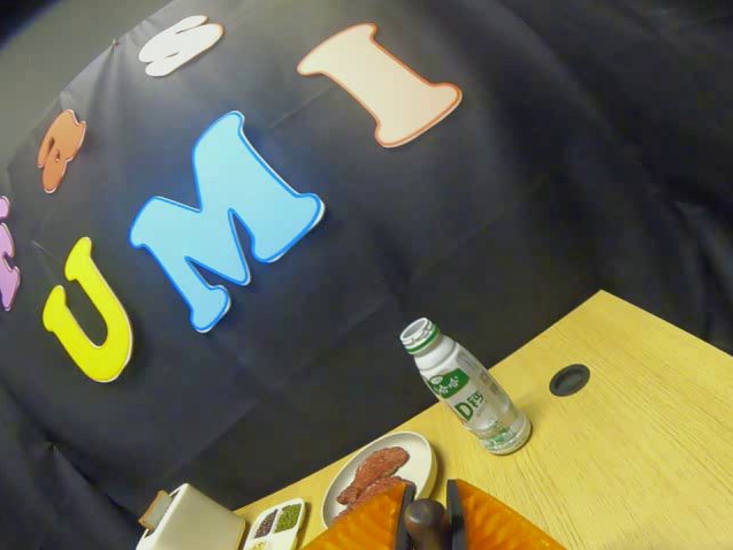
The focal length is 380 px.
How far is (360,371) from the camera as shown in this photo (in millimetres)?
641

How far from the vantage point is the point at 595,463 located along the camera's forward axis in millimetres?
259

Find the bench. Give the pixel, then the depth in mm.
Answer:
(696, 471), 166 mm

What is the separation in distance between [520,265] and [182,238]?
2.023ft

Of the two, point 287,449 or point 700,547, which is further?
point 287,449

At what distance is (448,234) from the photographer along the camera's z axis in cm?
59.9

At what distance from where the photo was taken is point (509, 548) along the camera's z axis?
0.232 ft

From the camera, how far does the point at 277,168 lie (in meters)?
0.63

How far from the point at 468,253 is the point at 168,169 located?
608 mm

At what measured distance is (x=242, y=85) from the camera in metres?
0.62

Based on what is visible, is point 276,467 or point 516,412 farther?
point 276,467

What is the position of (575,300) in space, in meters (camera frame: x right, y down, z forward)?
(0.362, 0.042, 0.584)

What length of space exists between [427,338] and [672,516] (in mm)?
286

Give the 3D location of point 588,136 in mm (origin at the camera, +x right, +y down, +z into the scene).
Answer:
(347, -284, 510)

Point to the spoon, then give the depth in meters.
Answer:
(427, 545), 0.084 meters

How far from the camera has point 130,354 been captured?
27.55 inches

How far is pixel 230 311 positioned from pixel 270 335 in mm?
93

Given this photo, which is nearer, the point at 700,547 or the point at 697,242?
the point at 700,547

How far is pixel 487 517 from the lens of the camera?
0.09 metres
